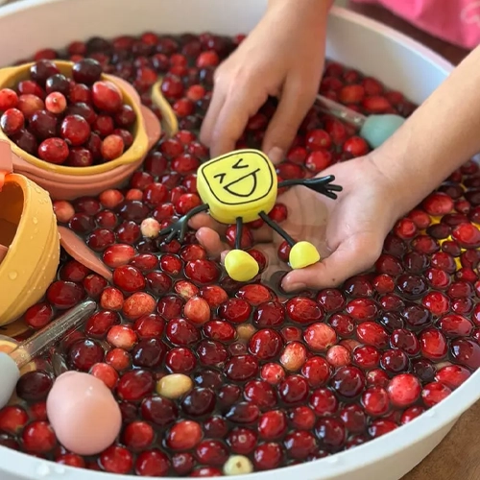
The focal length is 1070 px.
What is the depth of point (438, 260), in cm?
60.3
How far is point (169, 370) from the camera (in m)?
0.536
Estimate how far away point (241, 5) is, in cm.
73.6
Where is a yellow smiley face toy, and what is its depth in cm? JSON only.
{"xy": [248, 203], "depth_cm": 58.2}
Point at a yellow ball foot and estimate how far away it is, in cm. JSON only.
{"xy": [240, 265], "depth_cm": 56.3}
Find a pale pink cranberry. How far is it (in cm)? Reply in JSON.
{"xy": [122, 337], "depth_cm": 54.3}
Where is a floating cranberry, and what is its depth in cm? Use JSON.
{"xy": [34, 386], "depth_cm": 51.7}
